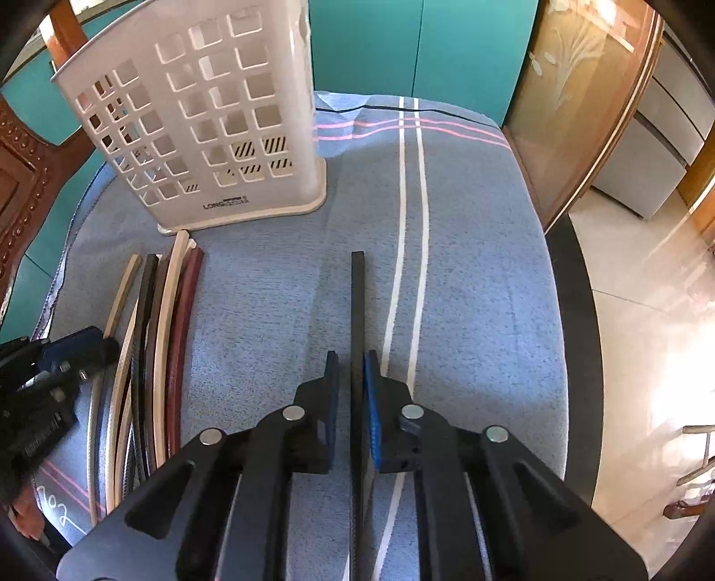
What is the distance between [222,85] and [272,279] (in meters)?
0.106

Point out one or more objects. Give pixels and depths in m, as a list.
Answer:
- blue cloth (468, 268): 0.140 m
- black chopstick (358, 294): 0.138 m
- white perforated utensil holder (200, 115): 0.098 m

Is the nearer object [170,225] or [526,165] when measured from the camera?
[170,225]

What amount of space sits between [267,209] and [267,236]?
21 millimetres

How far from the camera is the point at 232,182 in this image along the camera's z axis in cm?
14.3

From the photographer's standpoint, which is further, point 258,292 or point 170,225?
point 170,225

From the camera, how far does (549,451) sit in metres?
0.087

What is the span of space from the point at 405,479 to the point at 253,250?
148 mm

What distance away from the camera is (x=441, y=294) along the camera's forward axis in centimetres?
13.7

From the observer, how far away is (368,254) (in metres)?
0.150

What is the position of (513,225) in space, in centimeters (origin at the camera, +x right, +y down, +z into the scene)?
(9.9, -4.1, 14.8)

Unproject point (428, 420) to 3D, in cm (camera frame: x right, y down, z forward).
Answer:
(2.2, 3.8, 7.1)

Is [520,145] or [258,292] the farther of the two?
[520,145]

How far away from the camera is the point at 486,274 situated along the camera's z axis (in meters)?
0.137

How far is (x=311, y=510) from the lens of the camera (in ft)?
0.307

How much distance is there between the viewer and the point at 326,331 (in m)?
0.133

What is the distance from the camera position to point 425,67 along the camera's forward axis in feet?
2.588

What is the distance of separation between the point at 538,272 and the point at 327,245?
124 millimetres
